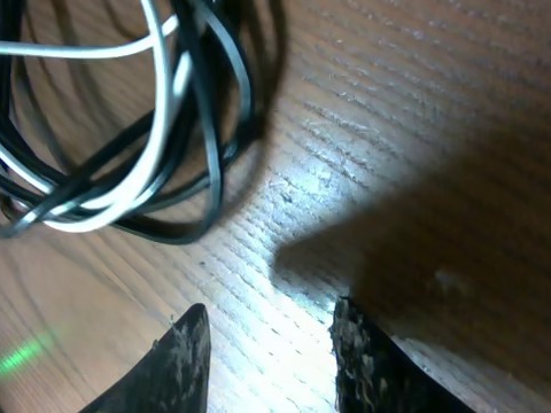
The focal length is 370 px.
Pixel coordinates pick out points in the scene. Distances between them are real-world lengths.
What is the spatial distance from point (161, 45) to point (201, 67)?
12mm

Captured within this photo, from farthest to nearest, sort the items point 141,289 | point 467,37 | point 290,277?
point 141,289, point 290,277, point 467,37

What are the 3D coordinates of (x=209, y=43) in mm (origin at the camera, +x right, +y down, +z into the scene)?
(-18, -45, 101)

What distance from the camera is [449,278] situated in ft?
0.28

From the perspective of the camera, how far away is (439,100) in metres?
0.08

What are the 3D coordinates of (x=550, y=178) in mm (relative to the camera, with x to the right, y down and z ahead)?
(52, -5, 72)

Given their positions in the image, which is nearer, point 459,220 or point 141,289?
point 459,220

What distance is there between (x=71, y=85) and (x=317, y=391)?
0.13 meters

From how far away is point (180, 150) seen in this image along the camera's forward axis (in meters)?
0.11

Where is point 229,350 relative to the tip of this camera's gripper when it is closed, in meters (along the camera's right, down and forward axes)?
(-0.012, 0.015, 0.031)

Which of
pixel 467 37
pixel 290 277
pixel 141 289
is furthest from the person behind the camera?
pixel 141 289

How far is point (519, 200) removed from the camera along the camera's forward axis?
0.08 meters

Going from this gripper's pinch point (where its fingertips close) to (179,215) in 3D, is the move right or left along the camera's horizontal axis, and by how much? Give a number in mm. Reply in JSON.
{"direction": "left", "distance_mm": 28}

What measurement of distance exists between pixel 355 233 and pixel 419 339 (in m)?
0.03

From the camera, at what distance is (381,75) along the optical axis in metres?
0.08

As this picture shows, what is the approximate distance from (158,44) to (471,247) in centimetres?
8.8

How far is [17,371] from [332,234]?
0.23m

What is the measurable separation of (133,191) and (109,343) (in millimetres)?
89

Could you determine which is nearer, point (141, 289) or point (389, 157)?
point (389, 157)

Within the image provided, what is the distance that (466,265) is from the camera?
83mm

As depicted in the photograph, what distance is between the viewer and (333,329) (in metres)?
0.09

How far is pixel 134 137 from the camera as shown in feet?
0.39

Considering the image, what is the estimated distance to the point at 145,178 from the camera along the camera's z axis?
10.8cm

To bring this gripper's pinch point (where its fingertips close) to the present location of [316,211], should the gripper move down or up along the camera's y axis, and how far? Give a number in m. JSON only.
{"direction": "up", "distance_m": 0.033}

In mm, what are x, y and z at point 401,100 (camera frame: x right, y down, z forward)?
(27, -23, 82)

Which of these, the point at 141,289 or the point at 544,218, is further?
the point at 141,289

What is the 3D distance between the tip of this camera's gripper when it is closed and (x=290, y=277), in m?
0.02
